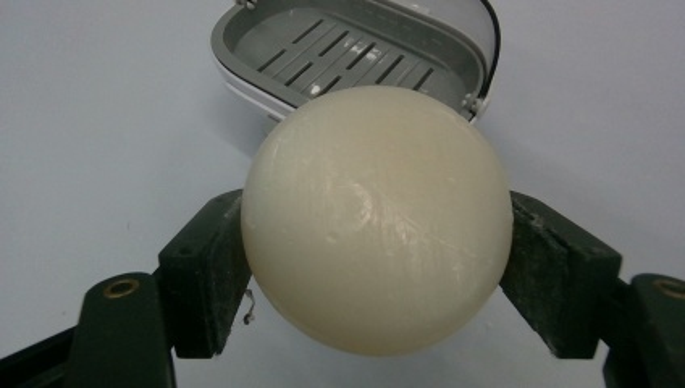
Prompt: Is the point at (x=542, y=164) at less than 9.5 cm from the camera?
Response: no

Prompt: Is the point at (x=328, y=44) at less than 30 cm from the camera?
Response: yes

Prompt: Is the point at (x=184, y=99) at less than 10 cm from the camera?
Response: no

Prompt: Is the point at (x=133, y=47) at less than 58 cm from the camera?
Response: yes

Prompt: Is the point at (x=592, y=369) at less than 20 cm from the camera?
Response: yes

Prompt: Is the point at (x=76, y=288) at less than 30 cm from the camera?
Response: yes

